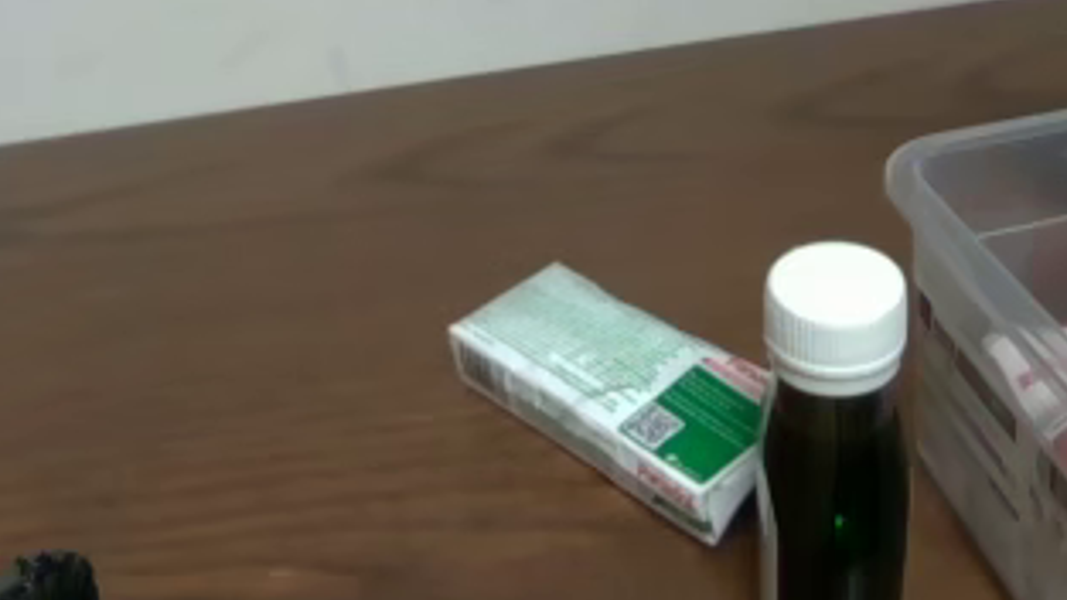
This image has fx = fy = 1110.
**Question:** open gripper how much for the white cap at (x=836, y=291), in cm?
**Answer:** Roughly 2.8 centimeters

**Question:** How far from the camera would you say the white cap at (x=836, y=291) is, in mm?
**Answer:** Roughly 230 millimeters

